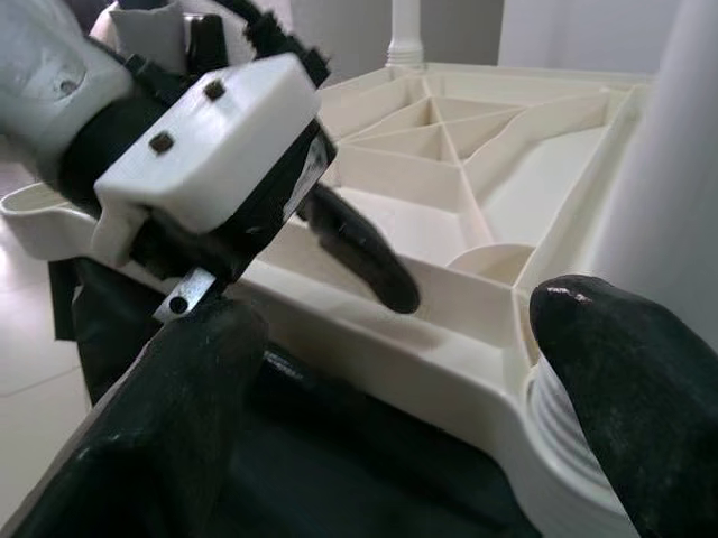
Q: At what distance from the camera does the spot at pixel (118, 202) appear? [metres]
A: ~0.112m.
Q: At what distance from the camera does the spot at pixel (191, 265) appear? [metres]
A: ~0.139m.
Q: At what distance from the camera does the spot at pixel (448, 343) appear? [metres]
A: ~0.175m.
Q: At what distance from the camera does the spot at pixel (688, 333) appear? [metres]
A: ~0.069m.
Q: At what distance from the camera does the spot at pixel (200, 114) appear? [metres]
A: ~0.112m.
